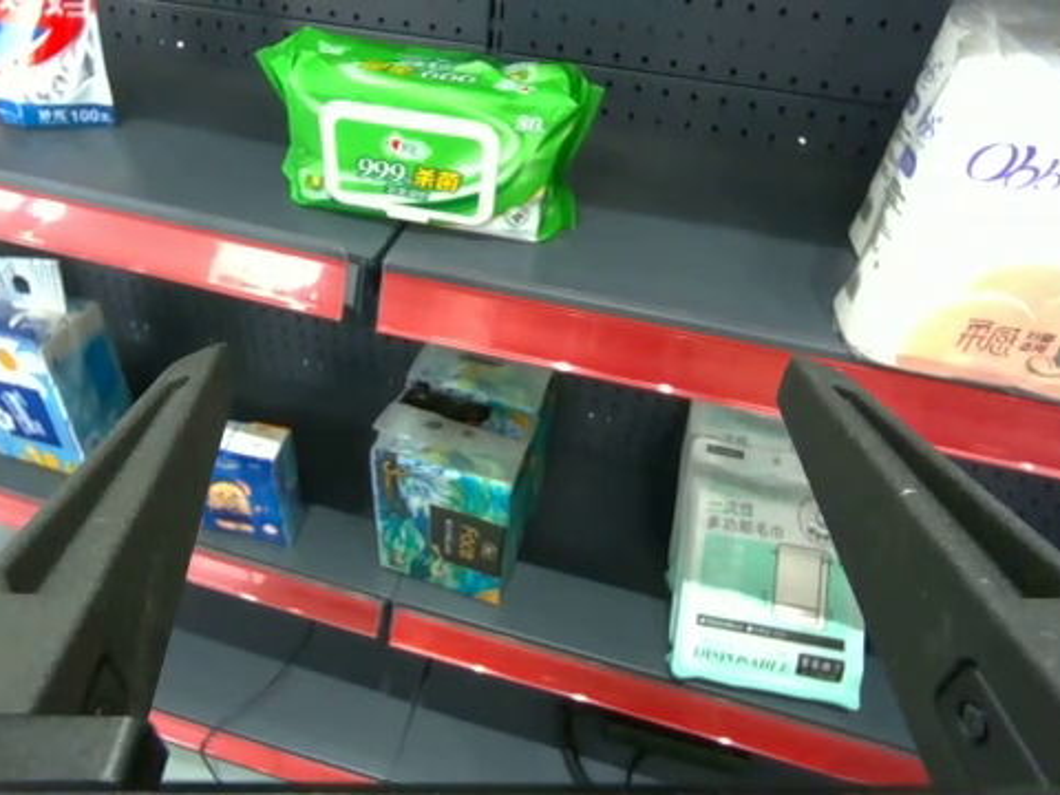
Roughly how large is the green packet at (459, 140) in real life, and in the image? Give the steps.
True size ≈ 18.1 cm
Endpoints: (288, 116), (572, 156)
Size in pixels = √((572 − 288)² + (156 − 116)²) = 287 px
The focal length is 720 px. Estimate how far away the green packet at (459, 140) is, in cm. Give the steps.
Distance from the camera = focal length × true size / size in pixels = 720 × 18.1 / 287 = 45.4 cm
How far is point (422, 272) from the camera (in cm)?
45.5
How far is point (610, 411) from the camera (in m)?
0.83
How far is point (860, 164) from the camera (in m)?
0.60
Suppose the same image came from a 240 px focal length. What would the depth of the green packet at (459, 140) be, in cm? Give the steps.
Distance from the camera = focal length × true size / size in pixels = 240 × 18.1 / 287 = 15.1 cm
